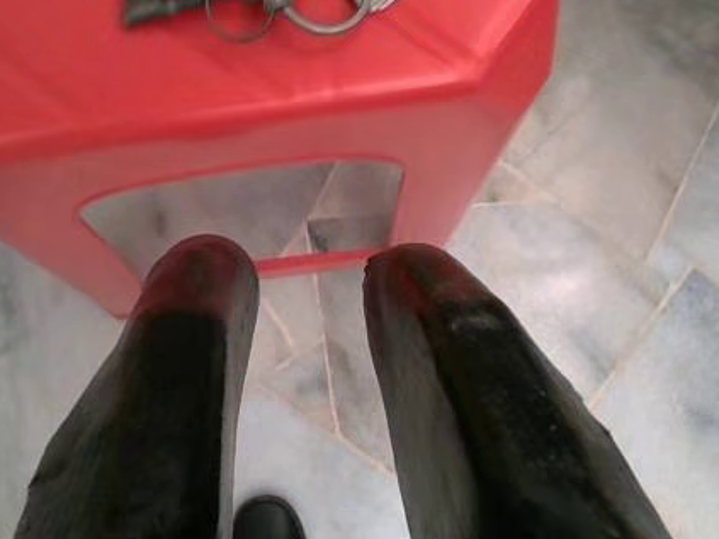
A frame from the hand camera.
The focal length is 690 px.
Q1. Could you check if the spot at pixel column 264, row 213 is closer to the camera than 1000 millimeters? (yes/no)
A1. yes

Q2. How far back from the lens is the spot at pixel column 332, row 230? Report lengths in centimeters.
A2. About 67.9 centimeters from the camera.

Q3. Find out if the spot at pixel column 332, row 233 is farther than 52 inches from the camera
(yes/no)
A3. no

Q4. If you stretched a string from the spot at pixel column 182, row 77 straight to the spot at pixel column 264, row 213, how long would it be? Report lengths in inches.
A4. My estimate is 17.6 inches.

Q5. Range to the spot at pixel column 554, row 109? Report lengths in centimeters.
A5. Maybe 70.9 centimeters.

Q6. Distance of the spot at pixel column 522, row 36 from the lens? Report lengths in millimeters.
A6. 254 millimeters.

